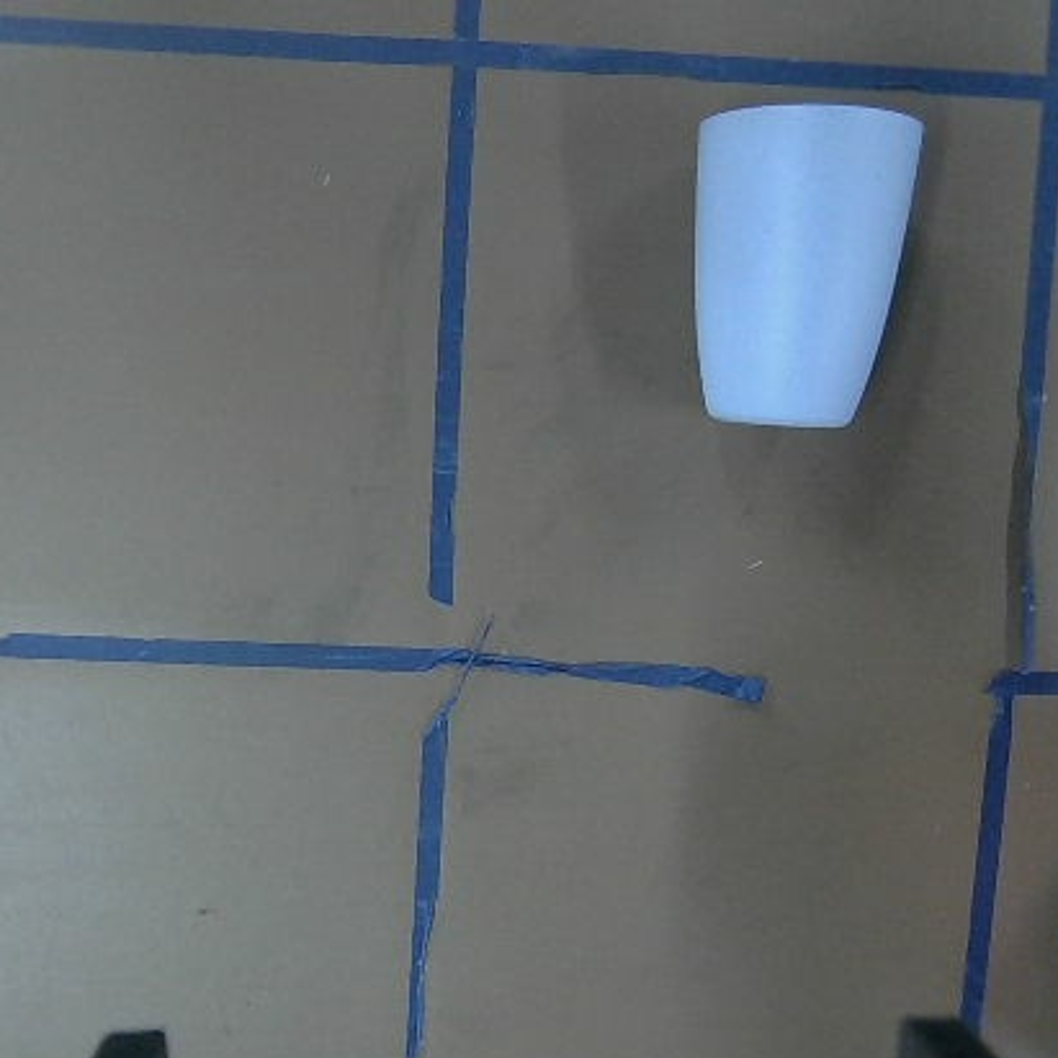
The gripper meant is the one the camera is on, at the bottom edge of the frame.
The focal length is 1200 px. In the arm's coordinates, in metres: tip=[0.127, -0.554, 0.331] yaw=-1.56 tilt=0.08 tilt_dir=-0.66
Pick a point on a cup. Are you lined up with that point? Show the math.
Cup: at (801, 181)
Spot straight below the gripper: (437, 727)
Offset right in the image ≈ 0.125 m
Offset up in the image ≈ 0.193 m
Image right, in the arm's axes = (cos(yaw), sin(yaw)) = (cos(-1.56), sin(-1.56)) = (0.011, -1.000)
Image up, in the arm's axes = (-sin(yaw), cos(yaw)) = (1.000, 0.011)
Move = offset right * image right + offset up * image up = 0.125 * (0.011, -1.000) + 0.193 * (1.000, 0.011) = (0.194, -0.123) m
New position = tip + move = (0.127, -0.554) + (0.194, -0.123) = (0.321, -0.677) m
Distance to move = sqrt(0.194^2 + (-0.123)^2) = 0.230 m
Lined up (within 0.02 m)? 0.230 >= 0.02, so no
